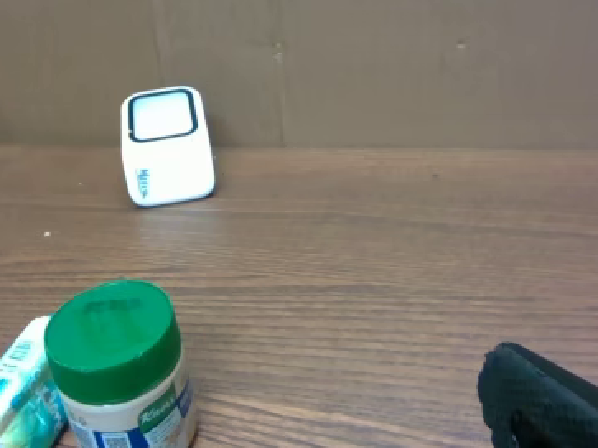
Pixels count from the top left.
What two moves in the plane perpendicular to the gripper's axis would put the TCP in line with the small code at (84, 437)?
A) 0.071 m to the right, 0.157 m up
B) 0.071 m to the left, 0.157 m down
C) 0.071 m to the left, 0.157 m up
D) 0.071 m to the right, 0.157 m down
B
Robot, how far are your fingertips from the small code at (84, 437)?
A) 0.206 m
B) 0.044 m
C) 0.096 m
A
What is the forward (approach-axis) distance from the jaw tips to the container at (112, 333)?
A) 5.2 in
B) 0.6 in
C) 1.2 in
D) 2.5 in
A
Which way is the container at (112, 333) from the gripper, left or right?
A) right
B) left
B
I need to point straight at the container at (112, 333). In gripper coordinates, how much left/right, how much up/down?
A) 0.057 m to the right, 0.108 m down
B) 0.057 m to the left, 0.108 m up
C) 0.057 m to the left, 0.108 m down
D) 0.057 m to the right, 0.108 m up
C
